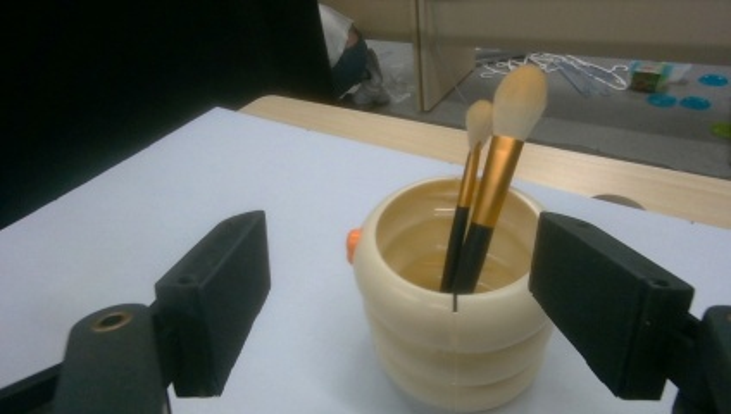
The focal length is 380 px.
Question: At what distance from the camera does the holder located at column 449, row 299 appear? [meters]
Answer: Somewhere near 0.153 m.

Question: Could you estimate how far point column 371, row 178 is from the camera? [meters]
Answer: Roughly 0.391 m from the viewpoint.

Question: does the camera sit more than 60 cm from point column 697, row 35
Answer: yep

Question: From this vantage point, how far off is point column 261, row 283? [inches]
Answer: The depth is 3.6 in.

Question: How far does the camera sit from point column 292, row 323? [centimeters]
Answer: Close to 27.2 cm.

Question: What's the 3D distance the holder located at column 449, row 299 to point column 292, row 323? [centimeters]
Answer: Around 15.5 cm.

